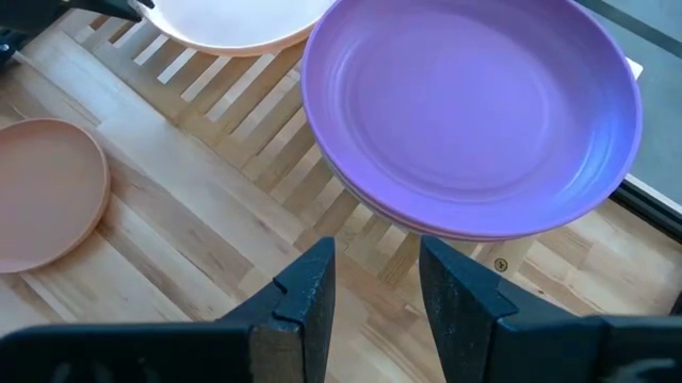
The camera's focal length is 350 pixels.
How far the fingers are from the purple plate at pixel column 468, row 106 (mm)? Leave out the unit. 151
